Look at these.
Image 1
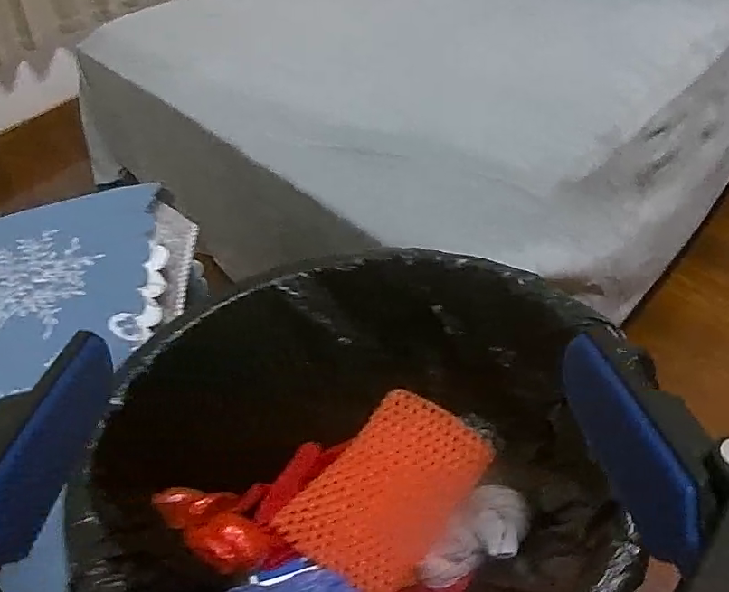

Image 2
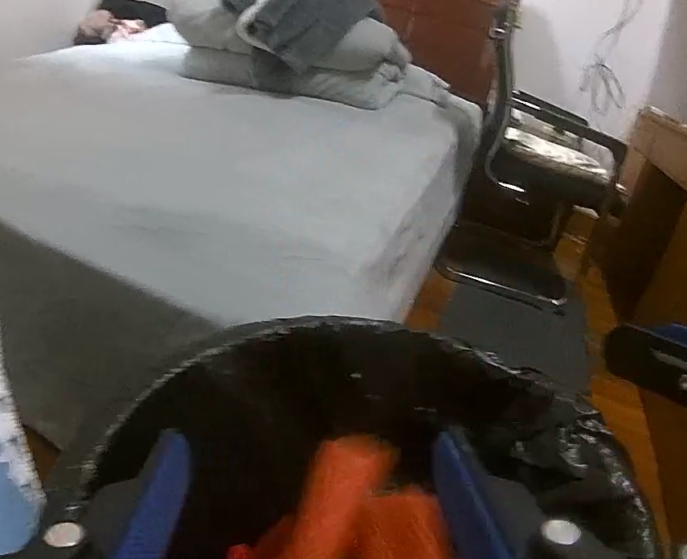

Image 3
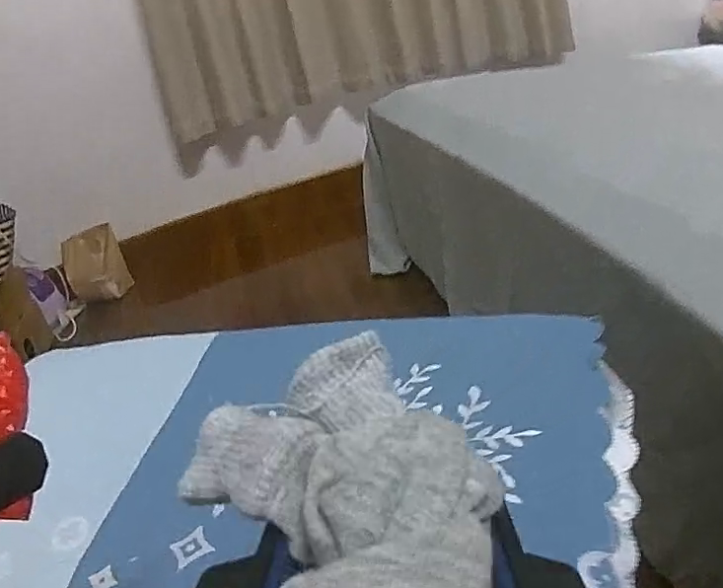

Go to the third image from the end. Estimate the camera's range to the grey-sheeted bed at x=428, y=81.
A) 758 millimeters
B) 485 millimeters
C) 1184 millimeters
A
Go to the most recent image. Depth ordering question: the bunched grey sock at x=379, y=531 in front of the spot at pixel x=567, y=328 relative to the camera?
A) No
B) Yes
B
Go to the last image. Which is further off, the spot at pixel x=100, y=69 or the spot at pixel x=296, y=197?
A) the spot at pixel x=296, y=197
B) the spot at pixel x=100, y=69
A
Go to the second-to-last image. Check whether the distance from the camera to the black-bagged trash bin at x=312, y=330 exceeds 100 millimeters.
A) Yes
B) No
A
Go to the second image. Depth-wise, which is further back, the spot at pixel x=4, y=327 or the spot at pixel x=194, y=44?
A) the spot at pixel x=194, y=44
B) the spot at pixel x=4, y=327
A
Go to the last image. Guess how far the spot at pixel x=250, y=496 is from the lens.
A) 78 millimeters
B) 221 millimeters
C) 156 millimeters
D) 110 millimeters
D
